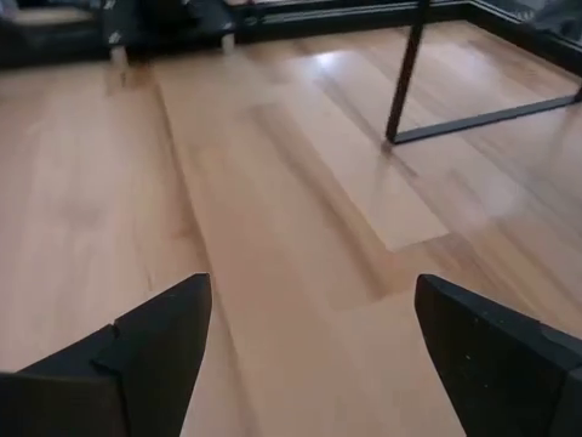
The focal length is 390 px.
### Which is at less depth: point (190, 416) or point (344, 255)?
Point (190, 416)

### Judging by depth only, is point (189, 260) nearer to the viewer than point (292, 183)? Yes or no?
Yes

### what is distance between point (97, 38) and point (39, 335)
31.0 cm

### Please determine how far apart point (344, 255) and point (292, 183) are.
6.6 cm

### How far from point (189, 260) is point (365, 385)?
10.6 cm

